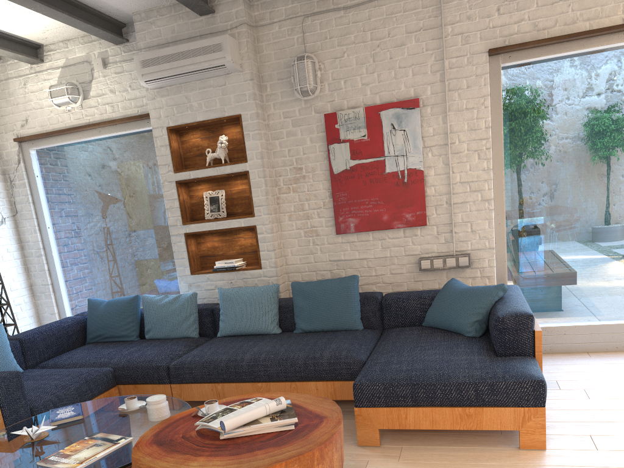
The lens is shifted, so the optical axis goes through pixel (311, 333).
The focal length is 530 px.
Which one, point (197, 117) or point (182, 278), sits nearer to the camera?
point (197, 117)

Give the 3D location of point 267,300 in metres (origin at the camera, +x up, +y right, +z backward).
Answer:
(0.26, -0.35, -4.17)

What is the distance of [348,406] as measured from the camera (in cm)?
366

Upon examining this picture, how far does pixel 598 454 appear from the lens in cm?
266

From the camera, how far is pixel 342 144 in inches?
167

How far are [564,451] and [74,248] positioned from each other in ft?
15.5

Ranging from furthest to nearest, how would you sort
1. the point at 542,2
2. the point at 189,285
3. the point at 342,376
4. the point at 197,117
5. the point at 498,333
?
1. the point at 189,285
2. the point at 197,117
3. the point at 542,2
4. the point at 342,376
5. the point at 498,333

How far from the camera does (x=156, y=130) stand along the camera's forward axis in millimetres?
4487

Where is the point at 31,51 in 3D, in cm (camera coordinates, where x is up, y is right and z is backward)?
(251, -250, -474)

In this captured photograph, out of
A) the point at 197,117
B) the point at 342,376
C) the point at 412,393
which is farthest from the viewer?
the point at 197,117

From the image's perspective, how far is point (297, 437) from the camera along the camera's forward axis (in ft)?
7.19

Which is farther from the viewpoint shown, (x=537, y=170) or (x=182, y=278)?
(x=182, y=278)

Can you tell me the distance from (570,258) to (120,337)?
12.2 feet

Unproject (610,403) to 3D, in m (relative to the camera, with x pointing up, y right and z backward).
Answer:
(-0.43, 1.81, -3.22)

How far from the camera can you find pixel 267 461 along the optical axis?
2007 millimetres

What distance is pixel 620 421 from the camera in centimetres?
298

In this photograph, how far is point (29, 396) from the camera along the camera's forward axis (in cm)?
331

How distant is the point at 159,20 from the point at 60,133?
144cm

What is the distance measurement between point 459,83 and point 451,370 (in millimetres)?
2326

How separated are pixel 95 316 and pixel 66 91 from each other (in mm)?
1981

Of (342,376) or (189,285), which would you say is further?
(189,285)

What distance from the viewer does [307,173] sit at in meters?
4.41

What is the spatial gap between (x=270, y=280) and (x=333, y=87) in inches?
63.5
